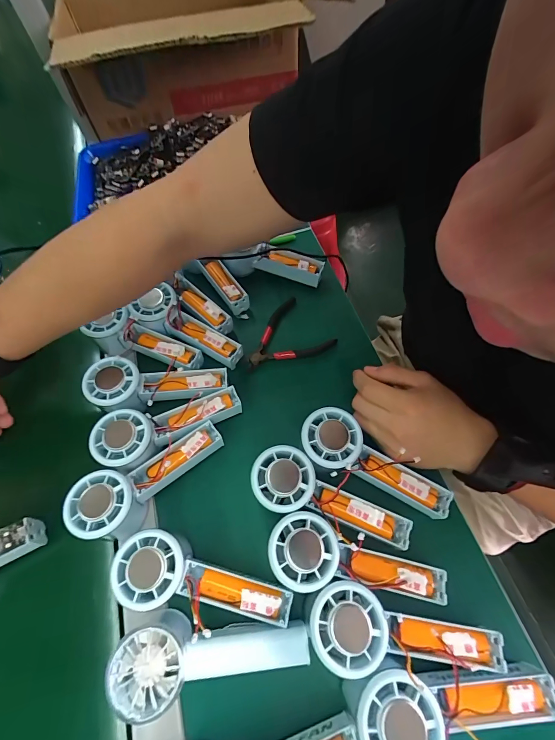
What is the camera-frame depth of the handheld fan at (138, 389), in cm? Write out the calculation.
Edge pixels: (81, 382), (227, 386)
Real size across the view ≈ 16.5 cm
Size in pixels = √((227 − 81)² + (386 − 382)²) = 146 px
Focal length ≈ 320 px
Depth = focal length × real size ÷ size in pixels = 320 × 16.5 ÷ 146 = 36.2 cm
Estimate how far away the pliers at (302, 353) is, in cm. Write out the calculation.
Edge pixels: (249, 362), (337, 339)
Real size across the view ≈ 11.8 cm
Size in pixels = √((337 − 249)² + (362 − 339)²) = 91 px
Depth = focal length × real size ÷ size in pixels = 320 × 11.8 ÷ 91 = 41.5 cm
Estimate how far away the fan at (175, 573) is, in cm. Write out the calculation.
Edge pixels: (112, 563), (292, 599)
Real size across the view ≈ 15.8 cm
Size in pixels = √((292 − 112)² + (599 − 563)²) = 184 px
Depth = focal length × real size ÷ size in pixels = 320 × 15.8 ÷ 184 = 27.5 cm
